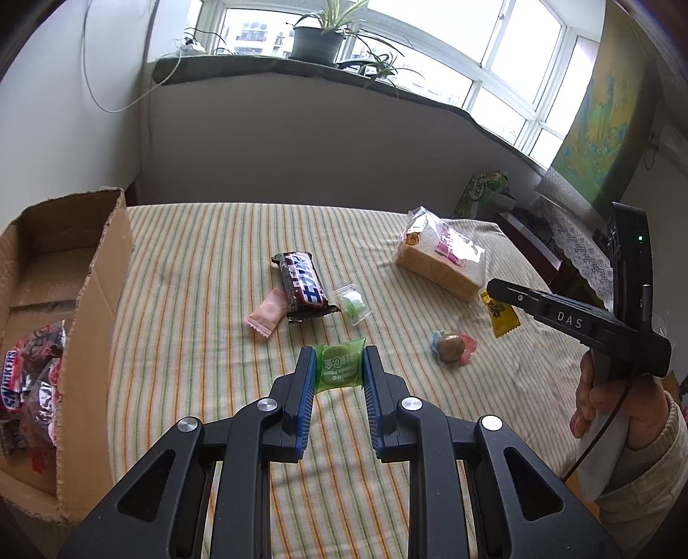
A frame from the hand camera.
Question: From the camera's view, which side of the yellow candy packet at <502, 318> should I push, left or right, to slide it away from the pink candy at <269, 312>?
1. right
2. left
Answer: 2. left

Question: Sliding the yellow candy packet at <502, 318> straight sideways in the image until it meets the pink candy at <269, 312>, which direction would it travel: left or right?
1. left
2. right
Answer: 1. left

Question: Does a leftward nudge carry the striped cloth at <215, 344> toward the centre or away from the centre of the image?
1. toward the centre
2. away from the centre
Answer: 2. away from the centre

